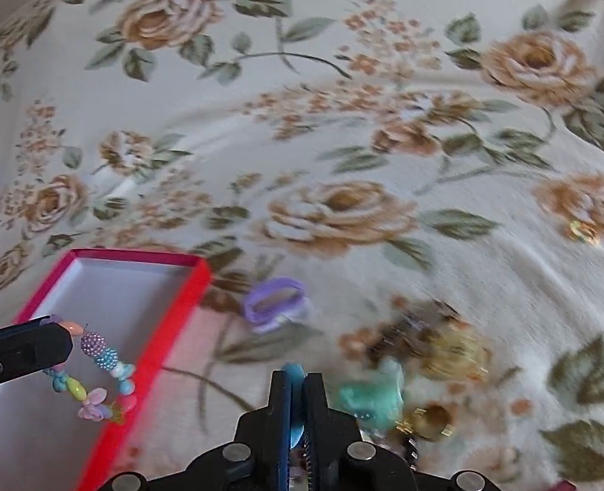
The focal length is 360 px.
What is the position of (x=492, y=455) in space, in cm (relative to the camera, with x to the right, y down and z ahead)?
(10.6, 11.1, 14.9)

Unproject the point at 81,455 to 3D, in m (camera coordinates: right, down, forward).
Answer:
(-0.173, 0.158, 0.202)

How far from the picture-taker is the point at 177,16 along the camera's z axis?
46.4 centimetres

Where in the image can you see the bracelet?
(99,376)

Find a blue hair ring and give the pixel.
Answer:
(295, 417)

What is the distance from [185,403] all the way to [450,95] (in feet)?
1.66

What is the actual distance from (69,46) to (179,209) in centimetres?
41.0

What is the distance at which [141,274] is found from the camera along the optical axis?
350mm

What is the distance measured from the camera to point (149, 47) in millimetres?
482

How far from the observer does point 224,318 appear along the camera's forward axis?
0.941 feet

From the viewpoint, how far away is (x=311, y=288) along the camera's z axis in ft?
0.93

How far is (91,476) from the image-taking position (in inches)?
6.68

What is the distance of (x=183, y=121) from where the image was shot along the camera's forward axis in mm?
532

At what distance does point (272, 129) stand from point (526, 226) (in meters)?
0.37

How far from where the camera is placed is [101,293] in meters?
0.34

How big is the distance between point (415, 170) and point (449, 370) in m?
0.24

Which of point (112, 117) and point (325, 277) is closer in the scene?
point (325, 277)

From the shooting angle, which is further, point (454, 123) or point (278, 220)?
point (454, 123)

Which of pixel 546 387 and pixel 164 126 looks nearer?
pixel 546 387
